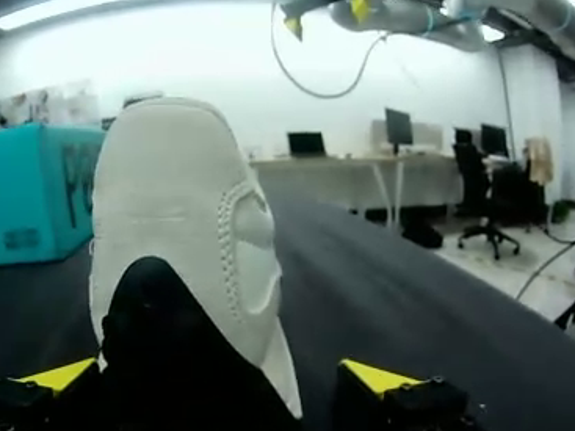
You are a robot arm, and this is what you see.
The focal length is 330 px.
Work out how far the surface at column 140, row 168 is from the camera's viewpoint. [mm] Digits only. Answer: 92
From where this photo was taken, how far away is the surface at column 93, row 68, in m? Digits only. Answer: 2.631
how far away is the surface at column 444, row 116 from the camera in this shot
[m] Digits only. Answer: 3.652
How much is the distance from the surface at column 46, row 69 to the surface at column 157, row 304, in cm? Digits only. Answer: 372.8
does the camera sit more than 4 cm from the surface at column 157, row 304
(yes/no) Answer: yes
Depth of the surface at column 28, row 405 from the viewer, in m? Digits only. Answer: 0.047
